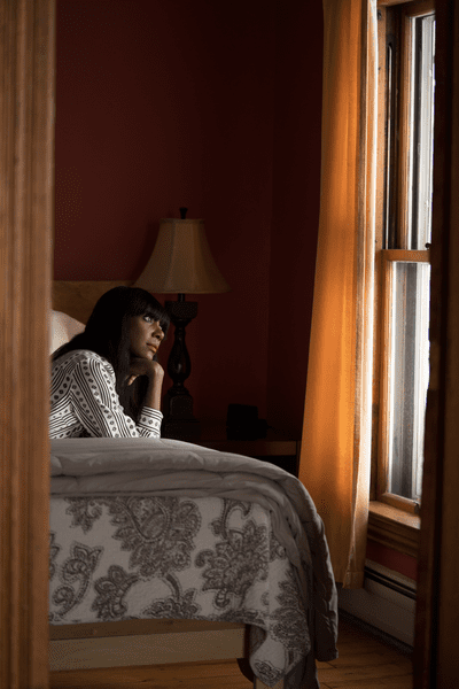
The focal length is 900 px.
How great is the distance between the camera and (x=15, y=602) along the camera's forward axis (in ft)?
4.34

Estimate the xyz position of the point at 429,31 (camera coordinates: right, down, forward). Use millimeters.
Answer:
(772, -1206, 3479)

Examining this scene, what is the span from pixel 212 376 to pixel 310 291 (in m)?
0.73

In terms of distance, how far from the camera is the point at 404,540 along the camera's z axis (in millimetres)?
3307

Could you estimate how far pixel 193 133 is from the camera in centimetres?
450

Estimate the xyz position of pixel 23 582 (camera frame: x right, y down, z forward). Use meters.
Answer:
(-0.30, 0.35, 1.33)

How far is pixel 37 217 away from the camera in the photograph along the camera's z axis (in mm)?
1327

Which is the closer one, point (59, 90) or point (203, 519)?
point (203, 519)

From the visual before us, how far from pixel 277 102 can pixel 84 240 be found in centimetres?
122

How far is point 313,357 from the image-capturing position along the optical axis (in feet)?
12.0

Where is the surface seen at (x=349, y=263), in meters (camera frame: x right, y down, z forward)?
(0.46, -0.31, 3.49)

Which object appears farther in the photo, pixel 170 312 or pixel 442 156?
pixel 170 312

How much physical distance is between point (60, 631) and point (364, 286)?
5.76 feet

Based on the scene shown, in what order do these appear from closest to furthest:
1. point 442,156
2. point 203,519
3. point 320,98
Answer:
point 442,156, point 203,519, point 320,98

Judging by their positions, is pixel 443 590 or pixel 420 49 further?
pixel 420 49

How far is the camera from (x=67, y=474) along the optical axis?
7.54 feet

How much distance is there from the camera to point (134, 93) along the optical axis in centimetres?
439

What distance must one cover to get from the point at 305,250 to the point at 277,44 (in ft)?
3.70

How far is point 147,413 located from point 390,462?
3.36 ft

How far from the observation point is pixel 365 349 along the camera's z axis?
342 cm

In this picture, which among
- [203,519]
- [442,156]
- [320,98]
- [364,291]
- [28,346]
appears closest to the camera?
[28,346]

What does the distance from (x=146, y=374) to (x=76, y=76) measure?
5.53ft

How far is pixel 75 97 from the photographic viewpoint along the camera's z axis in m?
4.29
